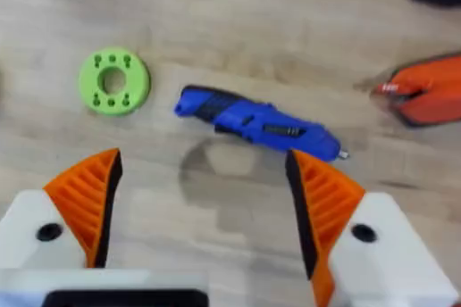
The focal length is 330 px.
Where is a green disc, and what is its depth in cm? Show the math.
Pixel: (116, 103)
Edges: (79, 81), (149, 81)
Size in the image = 149 - 79 = 70 px
Real size ~ 9.1 cm
Distance = focal length * real size / size in the image = 330 * 9.1 / 70 = 42.9 cm
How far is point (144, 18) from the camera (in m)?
0.436
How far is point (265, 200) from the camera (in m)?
0.422
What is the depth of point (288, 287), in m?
0.418
